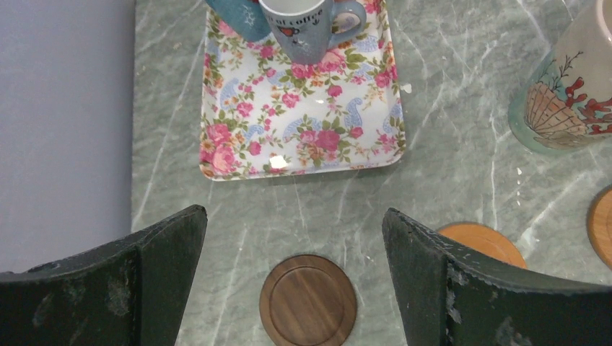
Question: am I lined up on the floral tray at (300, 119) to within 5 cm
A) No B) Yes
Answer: A)

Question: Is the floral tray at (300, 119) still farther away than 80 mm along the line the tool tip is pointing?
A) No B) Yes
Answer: B)

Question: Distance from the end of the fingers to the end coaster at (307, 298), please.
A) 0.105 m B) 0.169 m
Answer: B)

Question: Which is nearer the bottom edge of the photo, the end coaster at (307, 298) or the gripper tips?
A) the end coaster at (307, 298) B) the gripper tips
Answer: A)

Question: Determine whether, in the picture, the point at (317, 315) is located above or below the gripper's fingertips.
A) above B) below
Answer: B)

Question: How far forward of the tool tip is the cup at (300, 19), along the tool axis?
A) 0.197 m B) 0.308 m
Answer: A)

